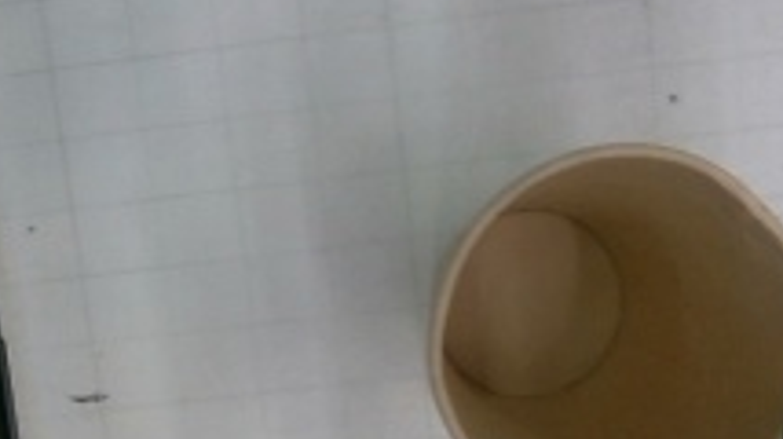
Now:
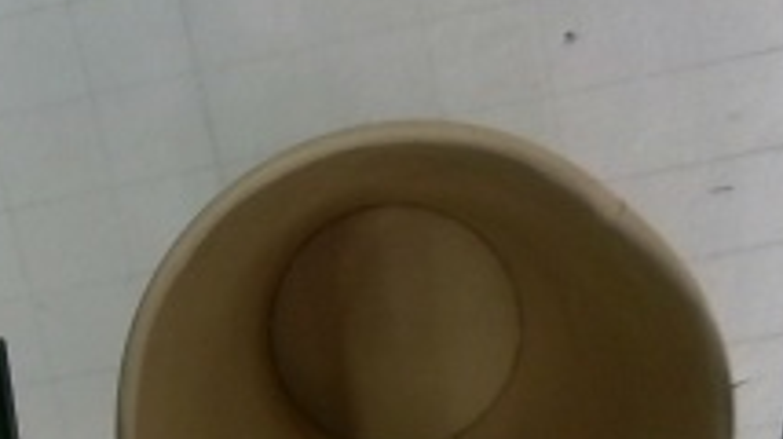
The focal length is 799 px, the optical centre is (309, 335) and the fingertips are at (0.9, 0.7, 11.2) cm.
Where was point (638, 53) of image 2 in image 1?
[722, 114]
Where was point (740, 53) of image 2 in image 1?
out of view
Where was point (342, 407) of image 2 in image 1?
[480, 361]
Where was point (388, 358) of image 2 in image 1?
[519, 326]
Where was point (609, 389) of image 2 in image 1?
[711, 345]
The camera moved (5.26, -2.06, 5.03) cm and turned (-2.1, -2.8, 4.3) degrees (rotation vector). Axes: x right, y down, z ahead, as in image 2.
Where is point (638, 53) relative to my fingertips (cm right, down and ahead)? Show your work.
Match in image 1: (722, 114)
Lens distortion: small
With the camera's turn undone = (722, 114) rotated by (2.1, 2.8, -4.3) degrees = (758, 43)
Parallax in x = 758 - 638 = 120 px
Pixels from centre = 758 - 309 = 449 px
Depth = (focal length * move right - pixels from centre * move ahead) / parallax = (799 * 5.26 - 449 * 5.03) / 120 = (4202.74 - 2258.47) / 120 = 1944.27 / 120 = 16.2 cm
Right of the camera = (x - centre x) * depth / focal length = (638 - 309) * 16.2 / 799 = 6.7 cm
Down from the camera = (y - centre y) * depth / focal length = (53 - 335) * 16.2 / 799 = -5.7 cm
From the fingertips = (right, down, depth) - fingertips = (6.7, -5.7, 16.2) - (0.9, 0.7, 11.2) = (5.8, -6.4, 5.0) cm
Between the fingers? no
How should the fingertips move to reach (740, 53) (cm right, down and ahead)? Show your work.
Match in image 1: out of view, so can't triangulate
Depth ≈ 15.9 cm
Right of the camera ≈ 8.7 cm
Down from the camera ≈ -5.7 cm
From the fingertips = (right, down, depth) - fingertips = (8.7, -5.7, 15.9) - (0.9, 0.7, 11.2) = (7.8, -6.4, 4.7) cm
Between the fingers? no
